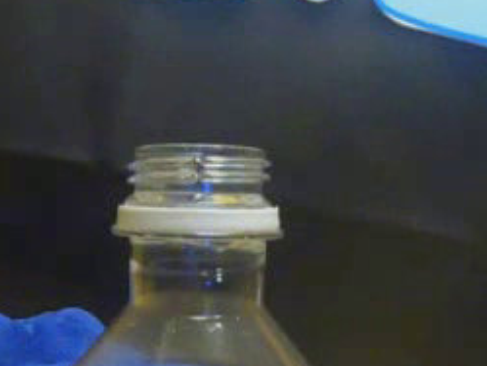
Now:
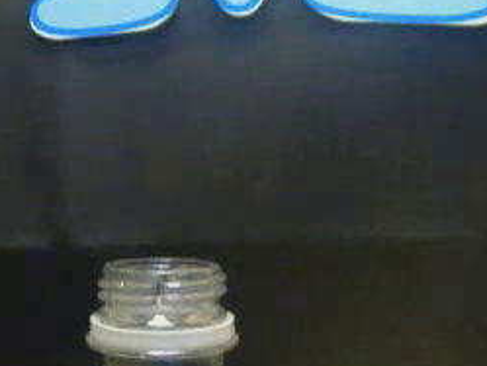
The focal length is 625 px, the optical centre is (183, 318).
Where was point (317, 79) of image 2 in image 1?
[368, 71]
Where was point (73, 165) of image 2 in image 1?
[129, 101]
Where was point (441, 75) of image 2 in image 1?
[480, 92]
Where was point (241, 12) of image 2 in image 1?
out of view
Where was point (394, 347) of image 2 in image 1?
[372, 323]
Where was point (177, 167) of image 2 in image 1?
[222, 122]
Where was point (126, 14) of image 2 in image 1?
out of view
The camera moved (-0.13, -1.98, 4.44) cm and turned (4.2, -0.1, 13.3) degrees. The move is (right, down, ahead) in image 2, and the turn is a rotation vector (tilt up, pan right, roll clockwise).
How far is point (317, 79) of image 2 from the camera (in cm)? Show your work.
Same point in image 1: (368, 71)
Lens distortion: too large to triangulate
Estimated depth ≈ 41.3 cm
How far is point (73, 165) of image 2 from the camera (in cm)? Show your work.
Same point in image 1: (129, 101)
Lens distortion: too large to triangulate
Estimated depth ≈ 45.6 cm
